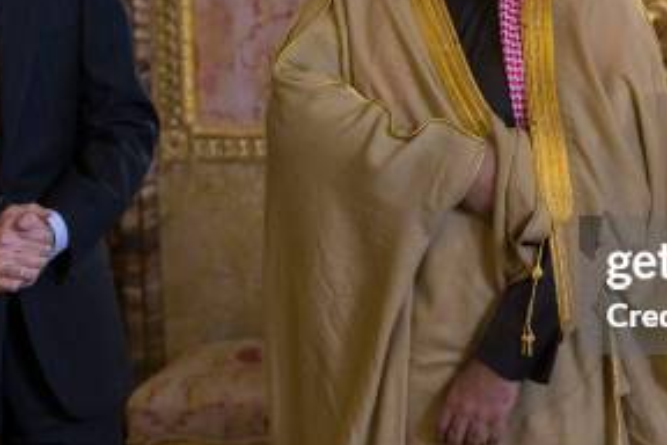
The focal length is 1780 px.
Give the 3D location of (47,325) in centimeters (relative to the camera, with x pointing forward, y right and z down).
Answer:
(270, -43, 15)

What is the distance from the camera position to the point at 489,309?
2.52m

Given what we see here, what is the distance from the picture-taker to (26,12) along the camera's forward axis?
2.68 meters

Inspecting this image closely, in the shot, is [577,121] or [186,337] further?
[186,337]

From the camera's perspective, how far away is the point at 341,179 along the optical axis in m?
2.55

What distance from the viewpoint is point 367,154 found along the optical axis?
2.50 m

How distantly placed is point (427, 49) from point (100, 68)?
1.75 ft

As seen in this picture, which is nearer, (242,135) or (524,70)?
(524,70)

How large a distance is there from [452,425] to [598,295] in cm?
28

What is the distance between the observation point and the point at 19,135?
8.77 ft

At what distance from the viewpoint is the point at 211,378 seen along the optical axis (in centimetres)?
411

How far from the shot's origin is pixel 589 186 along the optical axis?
98.6 inches

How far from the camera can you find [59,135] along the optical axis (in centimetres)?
273

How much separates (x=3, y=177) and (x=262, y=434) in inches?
59.7

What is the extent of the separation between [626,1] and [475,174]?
0.36m

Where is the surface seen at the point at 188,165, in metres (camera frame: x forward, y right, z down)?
(4.67, -0.38, -0.15)

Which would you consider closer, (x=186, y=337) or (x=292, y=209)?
(x=292, y=209)

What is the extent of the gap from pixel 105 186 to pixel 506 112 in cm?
61

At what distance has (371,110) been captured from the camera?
251 cm

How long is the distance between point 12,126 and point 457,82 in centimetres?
67

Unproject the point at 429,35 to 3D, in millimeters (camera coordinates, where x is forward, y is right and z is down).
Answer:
(2533, 137, -267)
